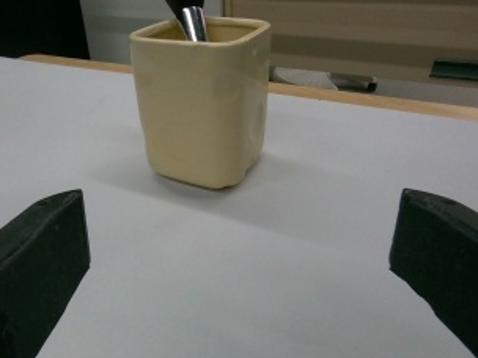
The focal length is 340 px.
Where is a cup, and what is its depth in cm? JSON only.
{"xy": [202, 101], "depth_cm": 21.3}
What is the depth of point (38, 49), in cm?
147.6
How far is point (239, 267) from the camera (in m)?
0.200
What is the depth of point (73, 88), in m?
0.464
